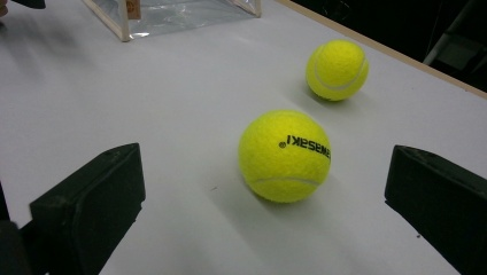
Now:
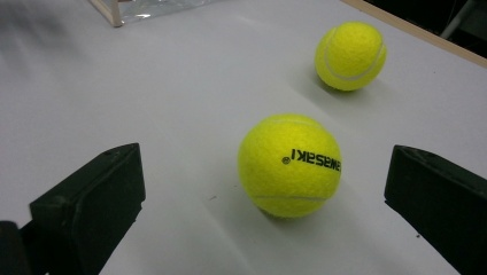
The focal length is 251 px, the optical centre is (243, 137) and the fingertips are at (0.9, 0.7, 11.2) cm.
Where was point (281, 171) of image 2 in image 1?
[278, 154]
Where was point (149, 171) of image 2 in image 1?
[151, 168]
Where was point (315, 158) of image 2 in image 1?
[307, 144]
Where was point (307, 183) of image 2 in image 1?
[301, 165]
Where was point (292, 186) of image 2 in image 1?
[288, 167]
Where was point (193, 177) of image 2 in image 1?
[195, 170]
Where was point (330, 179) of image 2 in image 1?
[321, 163]
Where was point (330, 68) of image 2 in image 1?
[319, 78]
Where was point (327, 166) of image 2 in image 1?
[318, 151]
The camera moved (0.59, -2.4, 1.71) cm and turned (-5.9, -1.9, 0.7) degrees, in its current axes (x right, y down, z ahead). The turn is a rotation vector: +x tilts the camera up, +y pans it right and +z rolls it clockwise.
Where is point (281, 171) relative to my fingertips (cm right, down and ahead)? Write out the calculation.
Same point in image 1: (278, 154)
Lens distortion: small
With the camera's turn undone = (278, 154) rotated by (5.9, 1.9, -0.7) degrees = (287, 128)
Disparity in y = 128 - 171 = -43 px
Pixels from centre = 128 - 137 = -9 px
Depth = (focal length * move down - pixels from centre * move ahead) / disparity = (251 * (-2.4) - (-9) * 1.71) / (-43) = (-602.4 - (-15.39)) / (-43) = -587.01 / (-43) = 13.7 cm
Right of the camera = (x - centre x) * depth / focal length = (281 - 243) * 13.7 / 251 = 2.1 cm
Down from the camera = (y - centre y) * depth / focal length = (171 - 137) * 13.7 / 251 = 1.9 cm
Offset = (right, down, depth) - fingertips = (2.1, 1.9, 13.7) - (0.9, 0.7, 11.2) = (1.2, 1.2, 2.5) cm
Between the fingers? no
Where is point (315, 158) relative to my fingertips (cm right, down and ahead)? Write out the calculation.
Same point in image 1: (307, 144)
Lens distortion: small
With the camera's turn undone = (307, 144) rotated by (5.9, 1.9, -0.7) degrees = (316, 117)
Disparity in y = 117 - 158 = -41 px
Pixels from centre = 117 - 137 = -20 px
Depth = (focal length * move down - pixels from centre * move ahead) / disparity = (251 * (-2.4) - (-20) * 1.71) / (-41) = (-602.4 - (-34.2)) / (-41) = -568.2 / (-41) = 13.9 cm
Right of the camera = (x - centre x) * depth / focal length = (315 - 243) * 13.9 / 251 = 4.0 cm
Down from the camera = (y - centre y) * depth / focal length = (158 - 137) * 13.9 / 251 = 1.2 cm
Offset = (right, down, depth) - fingertips = (4.0, 1.2, 13.9) - (0.9, 0.7, 11.2) = (3.1, 0.5, 2.7) cm
Between the fingers? no
